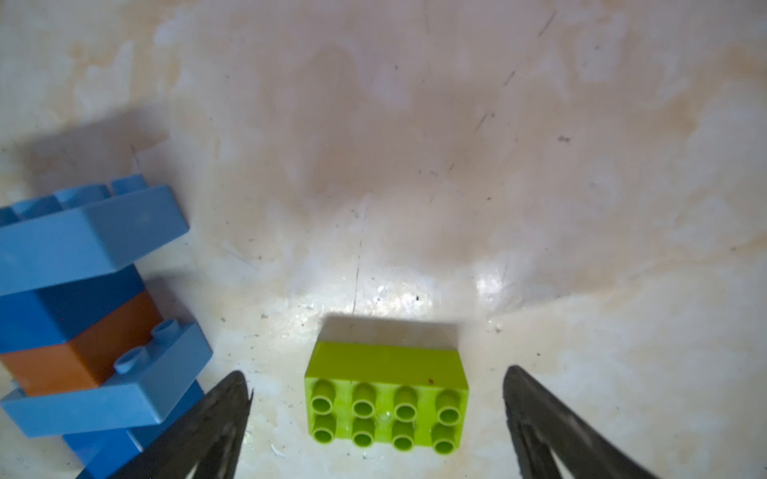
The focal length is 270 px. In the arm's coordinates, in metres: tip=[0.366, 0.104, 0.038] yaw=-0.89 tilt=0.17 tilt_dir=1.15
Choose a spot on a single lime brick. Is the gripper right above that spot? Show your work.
Single lime brick: pixel (386, 398)
Spot straight below the gripper: (381, 332)
Gap right in the picture: about 0.003 m
Gap up in the picture: about -0.015 m
Picture right, in the arm's axes = (cos(yaw), sin(yaw)) = (cos(-0.89), sin(-0.89)) = (0.629, -0.777)
Picture up, in the arm's axes = (-sin(yaw), cos(yaw)) = (0.777, 0.629)
Move = gap right * picture right + gap up * picture up = 0.003 * (0.629, -0.777) + (-0.015) * (0.777, 0.629) = (-0.010, -0.012) m
Target = tip + move = (0.366, 0.104) + (-0.010, -0.012) = (0.356, 0.092) m
Length of the move = sqrt((-0.010)^2 + (-0.012)^2) = 0.016 m
Lined up (within 0.02 m)? 0.016 < 0.02, so yes
